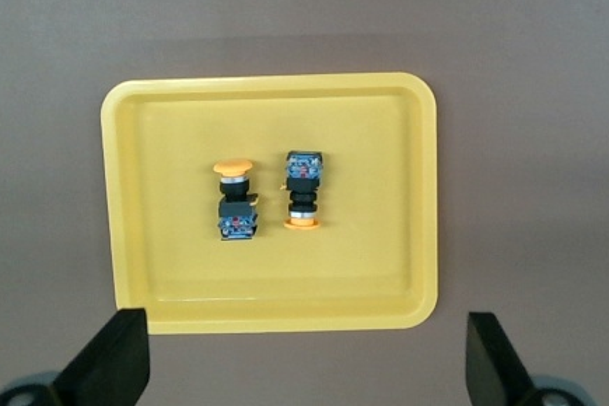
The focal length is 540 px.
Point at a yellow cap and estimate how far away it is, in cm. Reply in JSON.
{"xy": [231, 167], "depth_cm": 54.2}
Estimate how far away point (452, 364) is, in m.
0.594
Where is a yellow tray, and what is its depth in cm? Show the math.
Pixel: (360, 272)
Opposite edges: (110, 209), (436, 198)
Apparent size = √((436 − 110)² + (209 − 198)²) = 326 px
Physical size ≈ 33.2 cm
Distance from the camera = focal length × physical size / apparent size = 540 × 33.2 / 326 = 55.0 cm
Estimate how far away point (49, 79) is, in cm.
56.3
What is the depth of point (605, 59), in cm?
55.8
